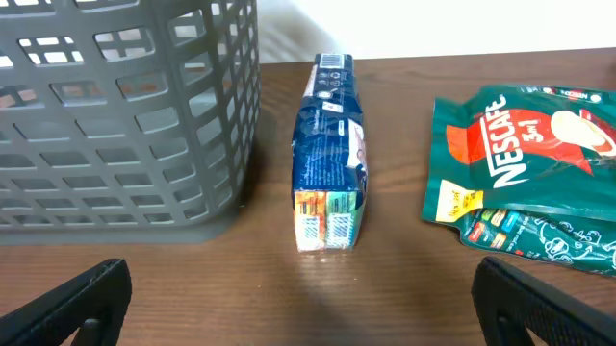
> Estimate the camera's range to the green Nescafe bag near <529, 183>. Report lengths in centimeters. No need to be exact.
About 24 cm from the camera.
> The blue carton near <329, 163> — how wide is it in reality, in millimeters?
Probably around 65 mm.
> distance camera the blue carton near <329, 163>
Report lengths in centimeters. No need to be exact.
Somewhere near 25 cm.
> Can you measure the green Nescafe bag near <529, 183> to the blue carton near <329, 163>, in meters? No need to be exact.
They're about 0.16 m apart.
